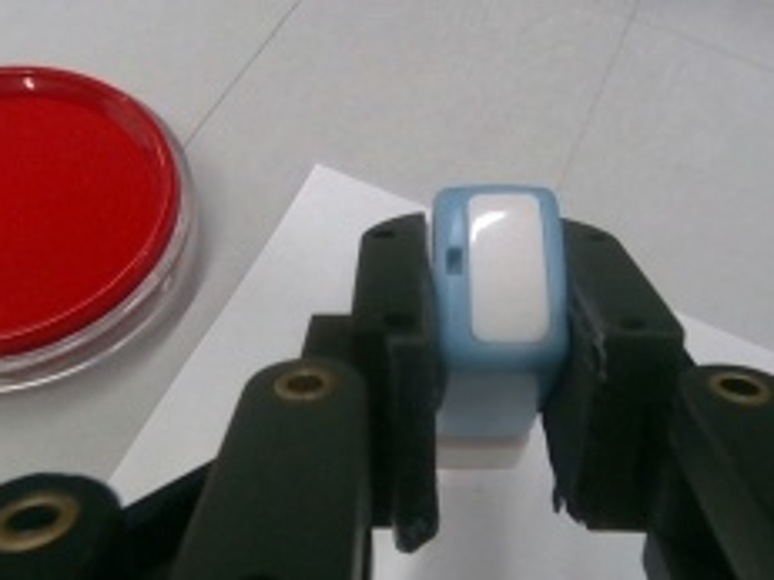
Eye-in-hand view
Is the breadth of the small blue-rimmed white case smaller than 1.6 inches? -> Yes
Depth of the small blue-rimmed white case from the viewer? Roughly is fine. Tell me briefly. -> Measured from the camera, the small blue-rimmed white case is 4 inches away.
